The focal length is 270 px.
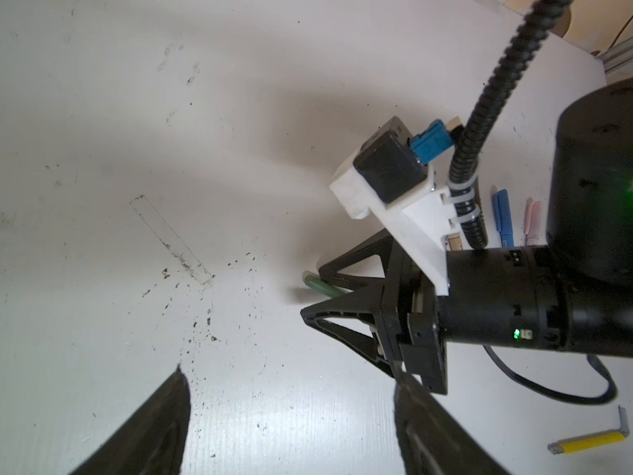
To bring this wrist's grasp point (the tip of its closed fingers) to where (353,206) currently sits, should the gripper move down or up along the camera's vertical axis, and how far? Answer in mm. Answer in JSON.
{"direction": "up", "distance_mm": 67}

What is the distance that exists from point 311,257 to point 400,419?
173 mm

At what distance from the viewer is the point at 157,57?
8.68 inches

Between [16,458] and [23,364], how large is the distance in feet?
0.174

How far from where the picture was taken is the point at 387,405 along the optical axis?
27.1cm

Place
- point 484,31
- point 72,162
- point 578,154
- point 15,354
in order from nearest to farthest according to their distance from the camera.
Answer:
point 578,154, point 15,354, point 72,162, point 484,31

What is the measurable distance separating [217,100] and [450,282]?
23.6 cm

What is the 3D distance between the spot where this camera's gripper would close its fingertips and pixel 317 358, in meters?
0.161

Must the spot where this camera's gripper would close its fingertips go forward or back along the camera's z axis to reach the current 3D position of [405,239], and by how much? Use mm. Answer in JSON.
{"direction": "forward", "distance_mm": 57}

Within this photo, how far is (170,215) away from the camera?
208mm

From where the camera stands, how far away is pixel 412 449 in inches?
3.34

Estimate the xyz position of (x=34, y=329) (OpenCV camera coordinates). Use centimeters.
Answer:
(-19.1, 5.8, 16.2)

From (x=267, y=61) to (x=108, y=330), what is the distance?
10.54 inches

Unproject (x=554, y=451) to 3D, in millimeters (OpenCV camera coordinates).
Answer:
(297, 252, 362)

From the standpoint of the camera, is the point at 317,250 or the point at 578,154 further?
the point at 317,250

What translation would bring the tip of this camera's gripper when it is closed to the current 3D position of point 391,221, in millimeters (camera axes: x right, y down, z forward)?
(50, -59, 55)

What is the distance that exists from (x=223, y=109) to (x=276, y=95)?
57 millimetres

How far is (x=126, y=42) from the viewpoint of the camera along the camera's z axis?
21.1 cm

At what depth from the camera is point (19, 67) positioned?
17.7 centimetres

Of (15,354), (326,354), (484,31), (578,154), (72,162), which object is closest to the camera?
(578,154)

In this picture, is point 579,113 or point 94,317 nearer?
point 579,113

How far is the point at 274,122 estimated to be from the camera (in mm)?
260

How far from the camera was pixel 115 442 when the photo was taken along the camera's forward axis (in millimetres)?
60

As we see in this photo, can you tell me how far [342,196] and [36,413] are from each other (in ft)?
0.776

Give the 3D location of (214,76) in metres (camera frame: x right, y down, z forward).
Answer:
(-0.097, -0.142, 0.241)

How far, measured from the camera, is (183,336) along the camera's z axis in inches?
7.88
